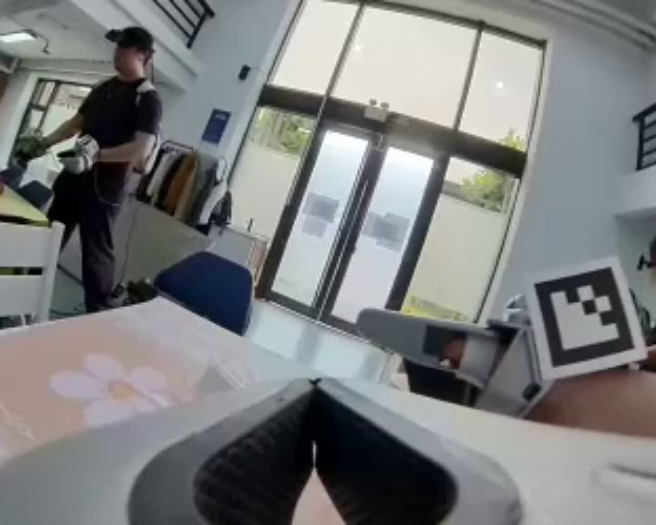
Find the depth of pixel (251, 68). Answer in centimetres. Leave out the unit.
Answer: 369
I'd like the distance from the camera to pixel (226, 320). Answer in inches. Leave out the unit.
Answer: 46
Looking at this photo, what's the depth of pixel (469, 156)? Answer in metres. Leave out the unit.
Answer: 3.50
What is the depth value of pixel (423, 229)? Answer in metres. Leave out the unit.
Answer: 3.67
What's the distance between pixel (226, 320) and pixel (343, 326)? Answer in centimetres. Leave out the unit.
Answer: 283
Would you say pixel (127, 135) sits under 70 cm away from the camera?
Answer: no
